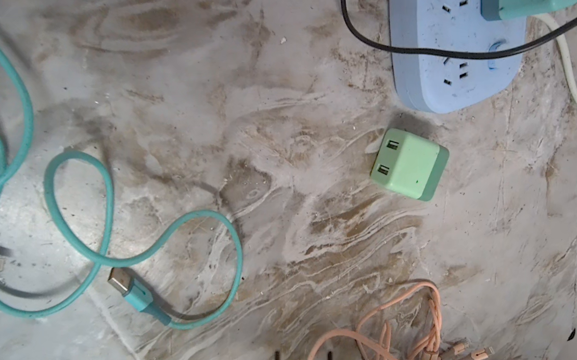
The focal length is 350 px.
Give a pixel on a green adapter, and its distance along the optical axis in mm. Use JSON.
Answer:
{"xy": [409, 165], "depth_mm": 248}

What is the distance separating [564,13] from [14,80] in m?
0.40

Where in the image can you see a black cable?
(343,1)

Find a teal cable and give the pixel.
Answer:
[138,301]

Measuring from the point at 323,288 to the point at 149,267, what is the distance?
0.14 m

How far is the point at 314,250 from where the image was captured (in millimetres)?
266

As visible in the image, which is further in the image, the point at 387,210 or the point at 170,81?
the point at 387,210

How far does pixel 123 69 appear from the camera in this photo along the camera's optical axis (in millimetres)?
185

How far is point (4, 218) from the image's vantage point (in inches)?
7.16

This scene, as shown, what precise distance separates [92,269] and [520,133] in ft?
1.19

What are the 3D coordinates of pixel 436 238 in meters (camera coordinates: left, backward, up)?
(-0.137, -0.319, -0.051)

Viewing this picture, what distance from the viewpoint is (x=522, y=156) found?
1.103ft

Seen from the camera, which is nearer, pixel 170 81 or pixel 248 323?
pixel 170 81

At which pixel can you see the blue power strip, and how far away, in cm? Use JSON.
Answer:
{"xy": [425, 23], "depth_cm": 21.5}

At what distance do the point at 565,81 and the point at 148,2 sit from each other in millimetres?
364

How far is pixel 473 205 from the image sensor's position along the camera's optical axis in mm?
328

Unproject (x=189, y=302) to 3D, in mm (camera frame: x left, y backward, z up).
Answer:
(67, -236, -79)

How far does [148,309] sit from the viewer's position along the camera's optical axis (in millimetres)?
213

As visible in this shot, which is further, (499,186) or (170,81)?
(499,186)

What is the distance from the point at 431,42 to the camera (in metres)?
0.22

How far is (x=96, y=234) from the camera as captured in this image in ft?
0.66
